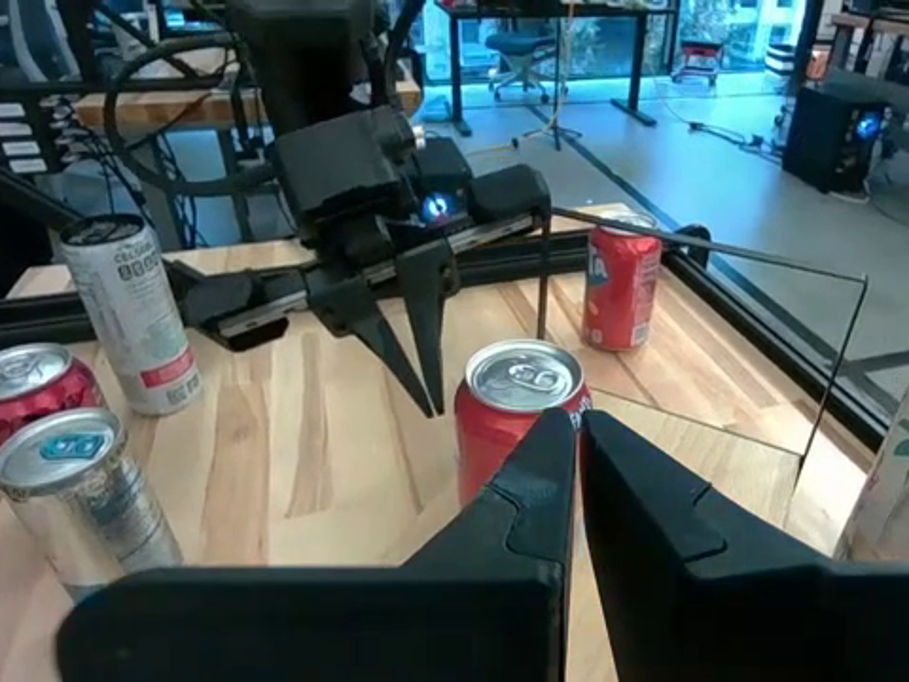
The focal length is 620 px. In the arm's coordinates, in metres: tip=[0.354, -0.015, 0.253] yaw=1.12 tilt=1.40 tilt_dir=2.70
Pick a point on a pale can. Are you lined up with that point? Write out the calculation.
Pale can: pixel (108, 243)
Spot straight below the gripper: below the image
Gap right in the image ≈ -0.300 m
Gap up in the image ≈ 0.312 m
Image right, in the arm's axes = (cos(yaw), sin(yaw)) = (cos(1.12), sin(1.12)) = (0.436, 0.900)
Image up, in the arm's axes = (-sin(yaw), cos(yaw)) = (-0.900, 0.436)
Move = gap right × image right + gap up × image up = -0.300 × (0.436, 0.900) + 0.312 × (-0.900, 0.436) = (-0.412, -0.134) m
New position = tip + move = (0.354, -0.015) + (-0.412, -0.134) = (-0.058, -0.149) m
Length of the move = √((-0.412)² + (-0.134)²) = 0.433 m
Lined up (within 0.02 m)? 0.433 ≥ 0.02, so no
